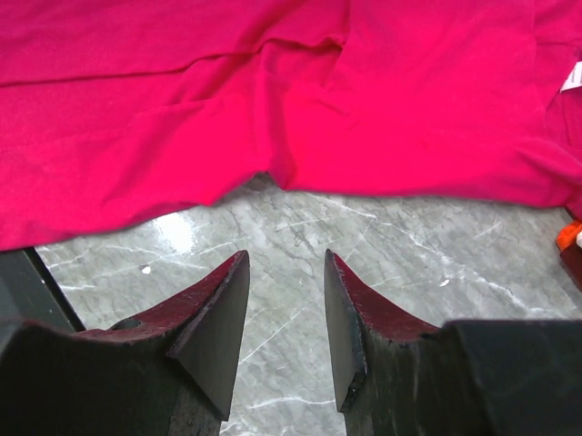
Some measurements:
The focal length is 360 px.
depth of pixel (318, 75) ... 0.325 metres.
pixel (351, 214) z-depth ... 0.318 metres.
pixel (351, 214)–pixel (549, 22) distance ... 0.251 metres.
distance camera to pixel (549, 22) ... 0.321 metres.
pixel (187, 212) distance from lens ... 0.320 metres.
pixel (406, 282) ↔ pixel (318, 75) distance ... 0.201 metres.
depth excess of pixel (406, 282) over pixel (235, 344) ... 0.194 metres.
range pixel (187, 212) to pixel (301, 31) ... 0.195 metres.
